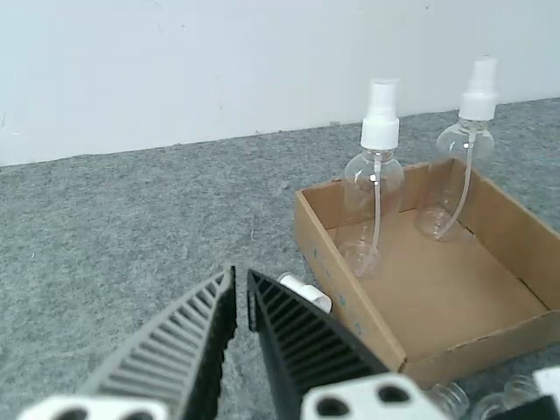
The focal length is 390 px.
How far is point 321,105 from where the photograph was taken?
23.87 inches

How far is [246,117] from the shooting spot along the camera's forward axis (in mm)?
594

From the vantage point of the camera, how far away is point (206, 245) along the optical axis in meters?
0.42

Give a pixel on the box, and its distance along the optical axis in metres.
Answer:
[420, 289], 0.368 metres

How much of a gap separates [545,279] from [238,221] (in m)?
0.30

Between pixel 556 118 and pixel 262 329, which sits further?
pixel 556 118

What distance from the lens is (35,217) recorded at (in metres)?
0.46

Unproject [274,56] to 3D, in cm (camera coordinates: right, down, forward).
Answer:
(-0.6, -21.7, 54.6)

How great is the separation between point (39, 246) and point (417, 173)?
409 millimetres

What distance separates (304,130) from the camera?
0.59 meters

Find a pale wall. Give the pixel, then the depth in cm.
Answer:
(219, 61), 53.6 cm

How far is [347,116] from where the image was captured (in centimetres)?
62.7

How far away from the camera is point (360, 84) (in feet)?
1.96

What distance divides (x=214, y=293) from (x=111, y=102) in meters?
0.50

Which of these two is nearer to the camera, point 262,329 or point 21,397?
point 262,329

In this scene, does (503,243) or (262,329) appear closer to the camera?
(262,329)

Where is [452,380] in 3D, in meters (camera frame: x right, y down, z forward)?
(0.125, 0.120, 0.286)

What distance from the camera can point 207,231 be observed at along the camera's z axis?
43.5 centimetres

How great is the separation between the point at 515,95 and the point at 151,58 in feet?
1.91
